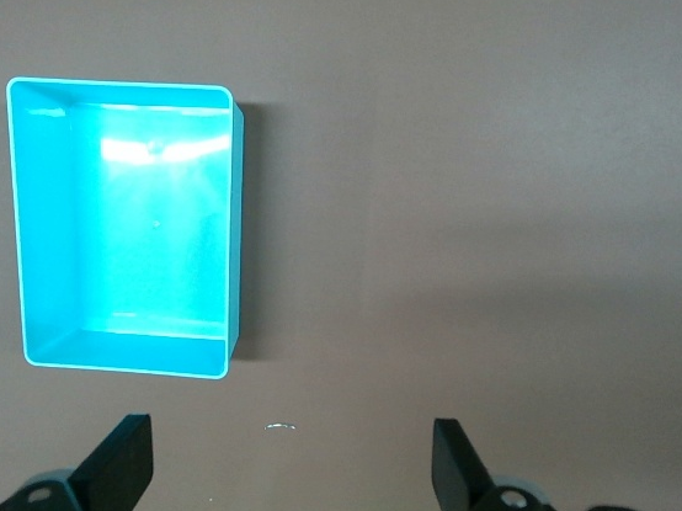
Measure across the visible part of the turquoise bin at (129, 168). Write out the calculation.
Actual size ≈ 32.3 cm
Edges: (119, 370), (126, 82)
Apparent size = √((126 − 119)² + (370 − 82)²) = 288 px
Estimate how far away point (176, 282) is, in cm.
63.2
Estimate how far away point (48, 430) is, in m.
0.68
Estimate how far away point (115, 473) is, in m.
0.12
